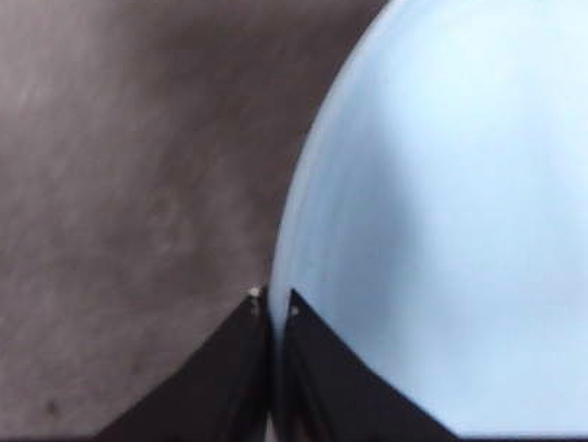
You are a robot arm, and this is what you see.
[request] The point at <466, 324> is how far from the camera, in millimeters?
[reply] 174 millimeters
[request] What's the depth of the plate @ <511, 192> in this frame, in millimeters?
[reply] 179 millimeters
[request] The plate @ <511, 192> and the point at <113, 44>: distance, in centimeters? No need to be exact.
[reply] 16 centimeters
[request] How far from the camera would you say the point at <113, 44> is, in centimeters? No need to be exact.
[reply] 25 centimeters
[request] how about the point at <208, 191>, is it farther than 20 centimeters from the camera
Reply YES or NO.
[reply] YES
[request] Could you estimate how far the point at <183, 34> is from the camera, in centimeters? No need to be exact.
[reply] 25 centimeters
